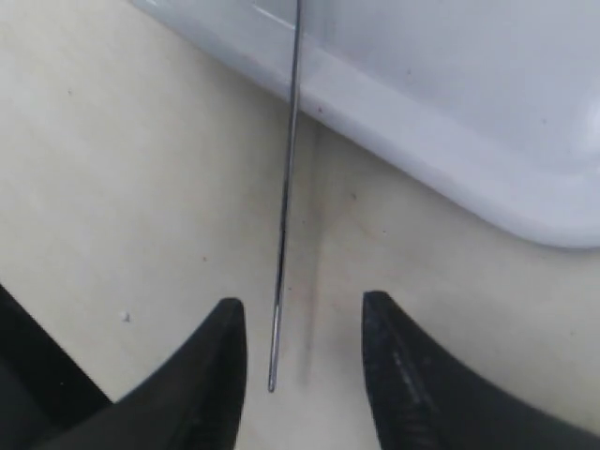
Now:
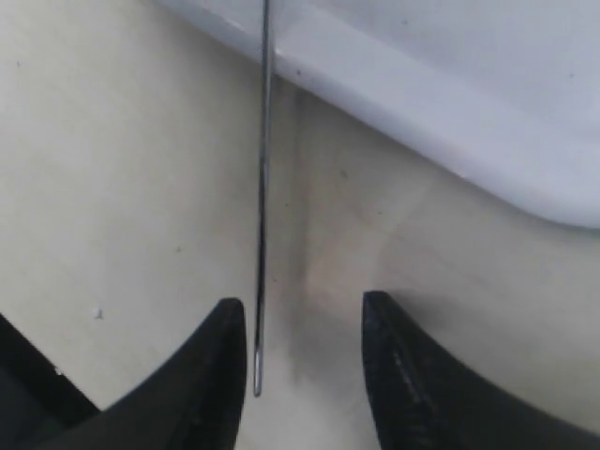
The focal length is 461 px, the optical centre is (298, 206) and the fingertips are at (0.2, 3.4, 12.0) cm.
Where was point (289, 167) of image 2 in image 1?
[306, 189]
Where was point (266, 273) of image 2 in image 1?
[282, 281]
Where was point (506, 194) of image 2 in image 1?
[491, 217]
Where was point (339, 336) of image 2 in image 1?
[347, 341]
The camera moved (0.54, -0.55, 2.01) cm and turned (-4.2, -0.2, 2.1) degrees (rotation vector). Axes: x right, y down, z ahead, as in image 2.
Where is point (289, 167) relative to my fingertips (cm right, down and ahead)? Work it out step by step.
In image 1: (306, 189)
Lens distortion: small
With the camera's turn undone = (306, 189) rotated by (4.2, 0.2, -2.1) degrees = (306, 155)
Parallax in x = 306 - 289 = 17 px
Pixels from centre = 306 - 298 = 8 px
Depth = (focal length * move right - pixels from centre * move ahead) / parallax = (461 * 0.54 - 8 * 2.01) / 17 = (248.94 - 16.08) / 17 = 232.86 / 17 = 13.7 cm
Right of the camera = (x - centre x) * depth / focal length = (289 - 298) * 13.7 / 461 = -0.3 cm
Down from the camera = (y - centre y) * depth / focal length = (167 - 206) * 13.7 / 461 = -1.2 cm
Offset = (right, down, depth) - fingertips = (-0.3, -1.2, 13.7) - (0.2, 3.4, 12.0) = (-0.5, -4.6, 1.7) cm
Between the fingers? no
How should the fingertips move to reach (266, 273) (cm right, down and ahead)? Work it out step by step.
In image 1: (282, 281)
Lens distortion: small
With the camera's turn undone = (282, 281) rotated by (4.2, 0.2, -2.1) degrees = (286, 247)
Parallax in y = 247 - 273 = -26 px
Pixels from centre = 247 - 206 = 41 px
Depth = (focal length * move down - pixels from centre * move ahead) / parallax = (461 * (-0.55) - 41 * 2.01) / (-26) = (-253.55 - 82.41) / (-26) = -335.96 / (-26) = 12.9 cm
Right of the camera = (x - centre x) * depth / focal length = (266 - 298) * 12.9 / 461 = -0.9 cm
Down from the camera = (y - centre y) * depth / focal length = (273 - 206) * 12.9 / 461 = 1.9 cm
Offset = (right, down, depth) - fingertips = (-0.9, 1.9, 12.9) - (0.2, 3.4, 12.0) = (-1.1, -1.5, 0.9) cm
Between the fingers? maybe
